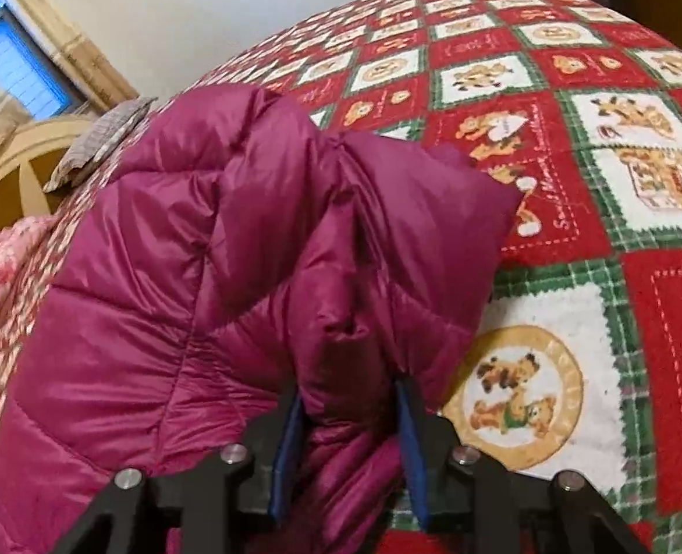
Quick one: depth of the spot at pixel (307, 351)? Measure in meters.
0.104 m.
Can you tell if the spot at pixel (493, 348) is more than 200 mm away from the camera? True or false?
False.
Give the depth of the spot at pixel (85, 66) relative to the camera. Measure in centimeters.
The spot at pixel (85, 66) sits about 138.0 cm away.
